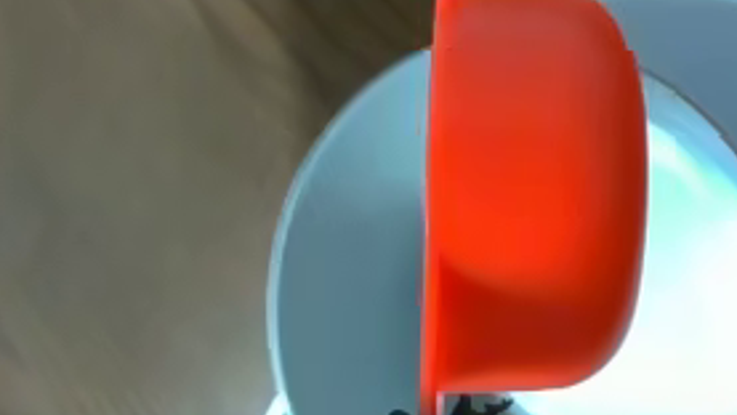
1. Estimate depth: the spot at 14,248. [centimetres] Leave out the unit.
41.6
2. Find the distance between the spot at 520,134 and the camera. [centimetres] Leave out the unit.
9.5
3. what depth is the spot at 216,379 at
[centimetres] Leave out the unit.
33.9
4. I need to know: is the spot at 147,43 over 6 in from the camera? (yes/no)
Yes
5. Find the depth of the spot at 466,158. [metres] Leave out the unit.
0.094
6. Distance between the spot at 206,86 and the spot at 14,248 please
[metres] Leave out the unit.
0.142
